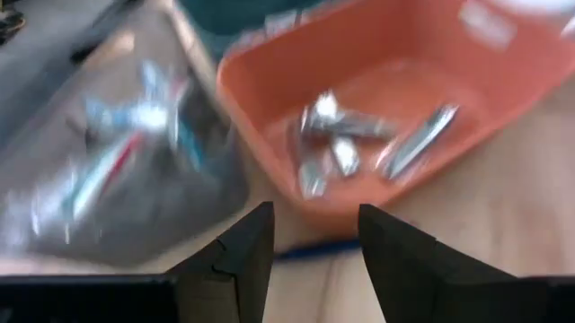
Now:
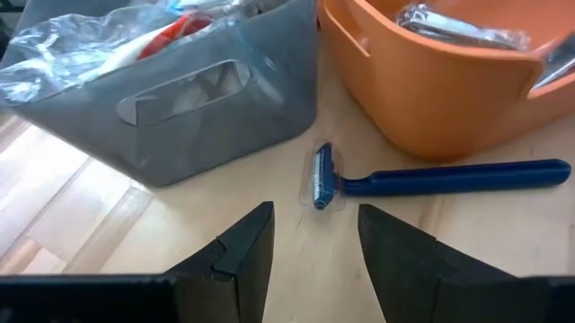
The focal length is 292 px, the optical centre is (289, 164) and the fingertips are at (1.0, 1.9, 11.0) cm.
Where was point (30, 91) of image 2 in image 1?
[21, 237]
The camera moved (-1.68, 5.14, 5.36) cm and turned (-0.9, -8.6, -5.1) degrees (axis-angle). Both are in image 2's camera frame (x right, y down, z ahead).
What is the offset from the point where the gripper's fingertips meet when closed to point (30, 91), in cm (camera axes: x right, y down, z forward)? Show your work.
Same point in image 1: (21, 237)
Lens distortion: small
Corrected for the turn = (21, 237) rotated by (0.9, 8.6, 5.1) degrees = (89, 205)
Shift in y = 205 - 91 = 114 px
Pixels from centre = 205 - 164 = 41 px
Depth = (focal length × move down - pixels from centre × move ahead) / shift = (292 × 5.14 - 41 × 5.36) / 114 = (1500.88 - 219.76) / 114 = 1281.12 / 114 = 11.2 cm
Right of the camera ≈ -10.1 cm
Down from the camera ≈ -2.8 cm
Offset = (right, down, depth) - fingertips = (-10.1, -2.8, 11.2) - (1.0, 1.9, 11.0) = (-11.1, -4.7, 0.2) cm
Between the fingers? no
